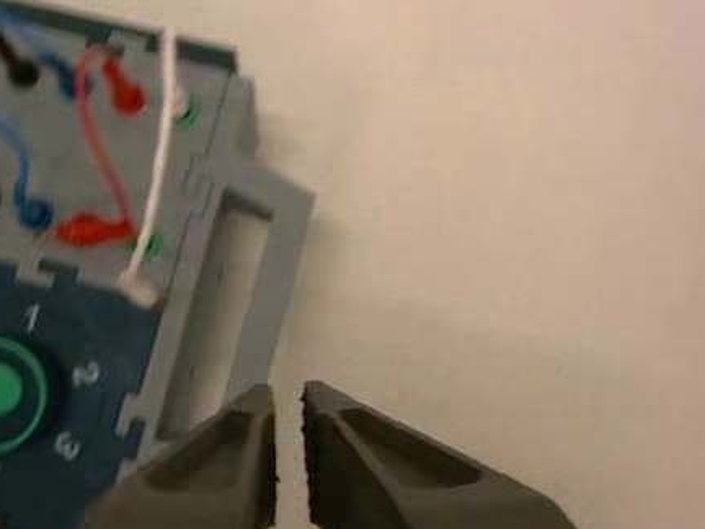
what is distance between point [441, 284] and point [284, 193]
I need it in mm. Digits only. 121
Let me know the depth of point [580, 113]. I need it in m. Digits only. 0.389
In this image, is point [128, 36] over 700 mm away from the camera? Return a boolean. False
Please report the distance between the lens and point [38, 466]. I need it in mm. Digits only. 251
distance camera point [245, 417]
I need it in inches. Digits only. 4.5
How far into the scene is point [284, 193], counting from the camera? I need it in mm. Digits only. 278
